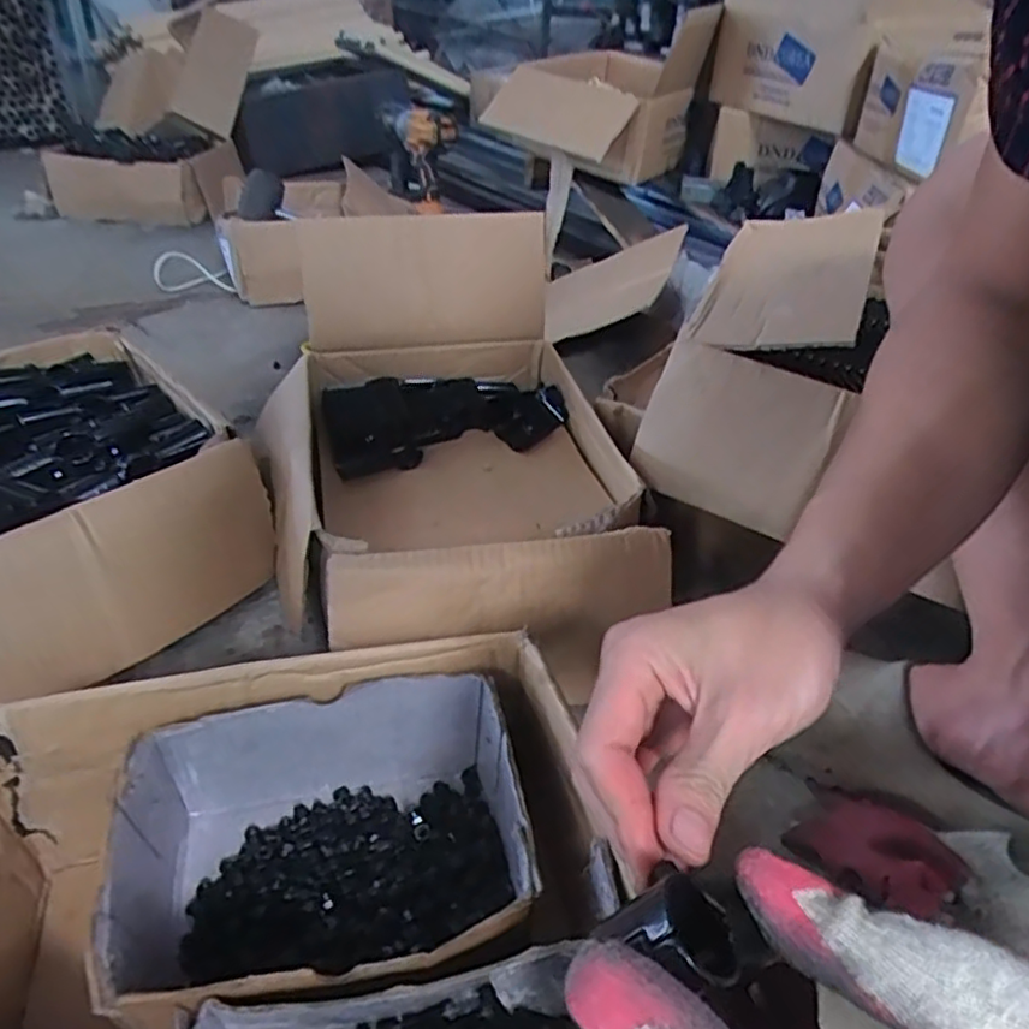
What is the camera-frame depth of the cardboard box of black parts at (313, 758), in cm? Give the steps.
Edge pixels: (95, 910), (530, 824)
Actual size across the view ≈ 24.9 cm
Size in pixels = √((530 - 95)² + (910 - 824)²) = 443 px
Focal length ≈ 730 px
Depth = focal length × actual size / size in pixels = 730 × 24.9 / 443 = 41.0 cm
